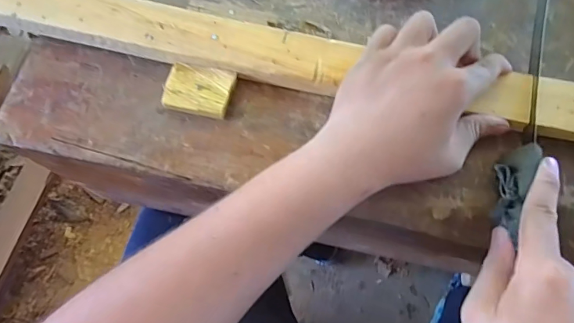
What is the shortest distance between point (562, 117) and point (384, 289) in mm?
715

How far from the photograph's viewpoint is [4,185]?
3.538ft

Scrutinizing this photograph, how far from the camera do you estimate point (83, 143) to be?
33.5 cm

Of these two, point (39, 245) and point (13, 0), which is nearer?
point (13, 0)

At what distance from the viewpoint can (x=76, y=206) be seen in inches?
43.58

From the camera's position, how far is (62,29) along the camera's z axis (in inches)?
13.50

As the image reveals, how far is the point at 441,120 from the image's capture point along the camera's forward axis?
266mm

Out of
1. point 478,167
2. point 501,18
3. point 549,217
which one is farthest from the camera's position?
point 501,18

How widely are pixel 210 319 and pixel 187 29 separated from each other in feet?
0.702

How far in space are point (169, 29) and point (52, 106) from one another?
111 millimetres

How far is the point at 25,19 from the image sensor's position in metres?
0.342

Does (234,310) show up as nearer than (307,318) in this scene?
Yes

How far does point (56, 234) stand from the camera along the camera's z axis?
1.067 meters

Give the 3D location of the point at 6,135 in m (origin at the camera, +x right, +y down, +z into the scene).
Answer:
(-0.212, -0.021, 0.341)

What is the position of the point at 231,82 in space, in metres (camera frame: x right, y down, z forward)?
(-0.042, -0.062, 0.332)

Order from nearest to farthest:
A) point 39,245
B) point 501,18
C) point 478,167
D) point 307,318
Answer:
point 478,167, point 501,18, point 307,318, point 39,245

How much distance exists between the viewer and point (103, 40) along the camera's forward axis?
1.124 ft

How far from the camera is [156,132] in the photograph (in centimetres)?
33.8

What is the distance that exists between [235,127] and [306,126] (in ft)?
0.181

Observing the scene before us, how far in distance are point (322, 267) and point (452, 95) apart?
75.7 cm

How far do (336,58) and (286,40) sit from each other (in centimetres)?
4.3

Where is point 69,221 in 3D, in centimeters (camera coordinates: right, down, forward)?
(-50.9, 13.7, 106.2)
